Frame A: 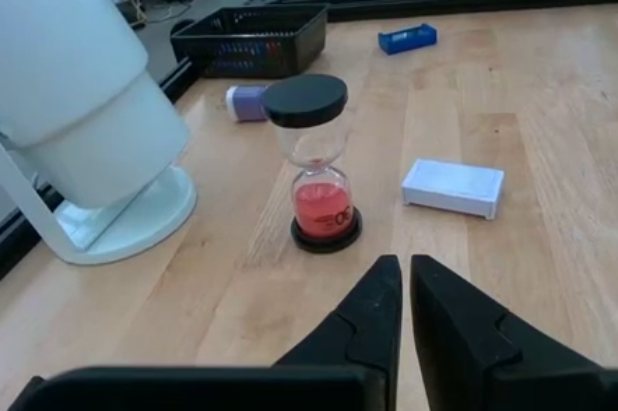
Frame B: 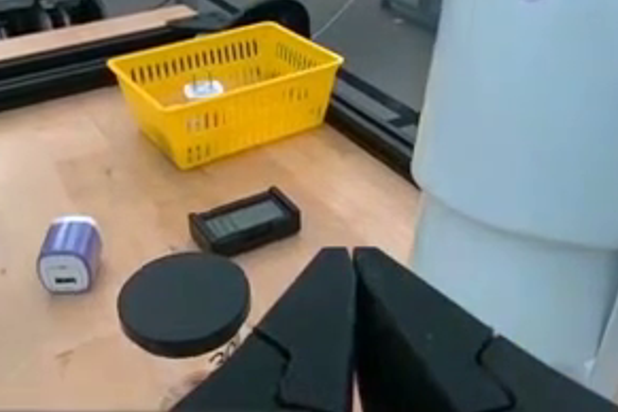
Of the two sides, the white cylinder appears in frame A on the left.
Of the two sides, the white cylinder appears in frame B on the right.
